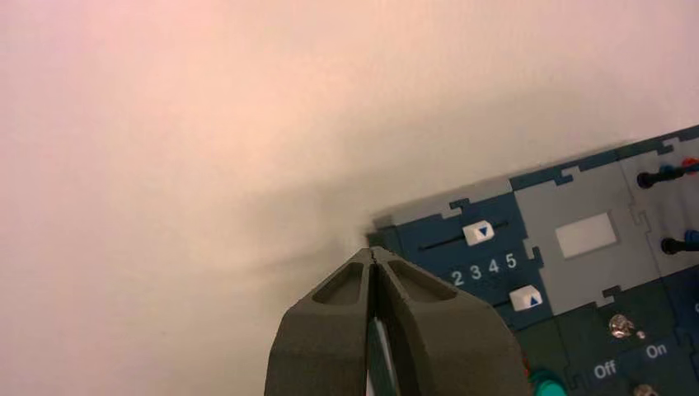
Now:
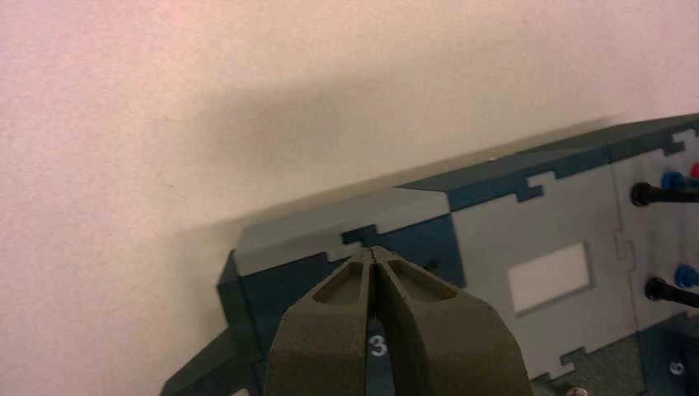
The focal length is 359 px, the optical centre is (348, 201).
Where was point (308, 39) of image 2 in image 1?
[406, 101]
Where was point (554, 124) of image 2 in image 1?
[582, 147]
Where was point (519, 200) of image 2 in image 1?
[557, 184]
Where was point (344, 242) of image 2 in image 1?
[451, 207]
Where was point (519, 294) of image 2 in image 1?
[566, 246]
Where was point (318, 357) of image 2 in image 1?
on the gripper
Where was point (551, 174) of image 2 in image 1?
[577, 167]
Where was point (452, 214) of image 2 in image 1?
[514, 192]
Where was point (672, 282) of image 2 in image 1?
[682, 241]
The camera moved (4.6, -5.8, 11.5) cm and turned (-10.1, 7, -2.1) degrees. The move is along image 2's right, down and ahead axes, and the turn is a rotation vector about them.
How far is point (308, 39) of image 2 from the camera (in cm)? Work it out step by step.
In image 1: (406, 101)
Lens distortion: small
Corrected for the turn = (406, 101) rotated by (10.1, -7, 2.1) degrees = (369, 32)
Disparity in x = 369 - 308 = 61 px
Pixels from centre = 369 - 348 = 21 px
Depth = (focal length · move right - pixels from centre · move ahead) / disparity = (359 · 4.6 - 21 · 11.5) / 61 = (1651.4 - 241.5) / 61 = 1409.9 / 61 = 23.1 cm
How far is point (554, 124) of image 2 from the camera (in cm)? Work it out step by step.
In image 1: (582, 147)
Lens distortion: small
Corrected for the turn = (582, 147) rotated by (10.1, -7, 2.1) degrees = (534, 94)
Disparity in y = 94 - 124 = -30 px
Pixels from centre = 94 - 201 = -107 px
Depth = (focal length · move down - pixels from centre · move ahead) / disparity = (359 · (-5.8) - (-107) · 11.5) / (-30) = (-2082.2 - (-1230.5)) / (-30) = -851.7 / (-30) = 28.4 cm
